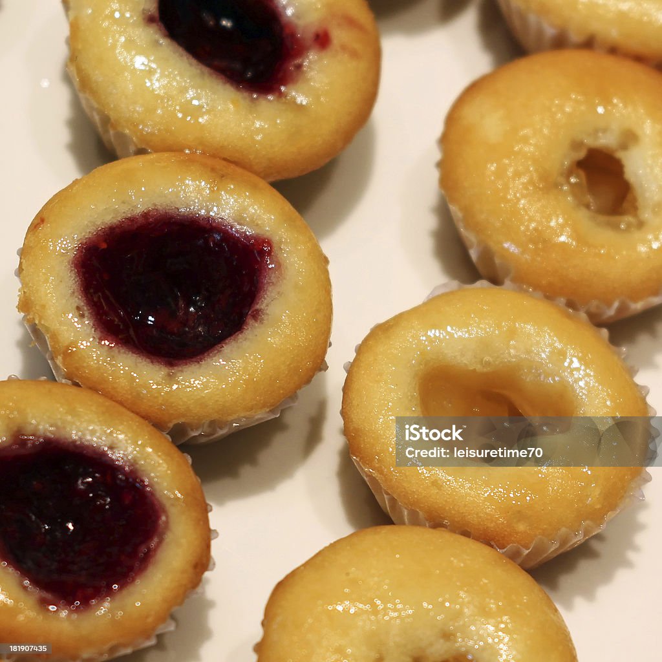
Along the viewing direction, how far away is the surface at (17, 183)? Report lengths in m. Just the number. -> 0.260
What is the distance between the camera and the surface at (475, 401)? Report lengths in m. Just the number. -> 0.245
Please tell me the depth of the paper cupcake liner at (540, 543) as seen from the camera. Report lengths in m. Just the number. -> 0.230
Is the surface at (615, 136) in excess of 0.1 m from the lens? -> yes
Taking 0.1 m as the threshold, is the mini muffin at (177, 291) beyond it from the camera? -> yes
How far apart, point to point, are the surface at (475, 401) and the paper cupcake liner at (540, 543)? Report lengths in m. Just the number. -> 0.027
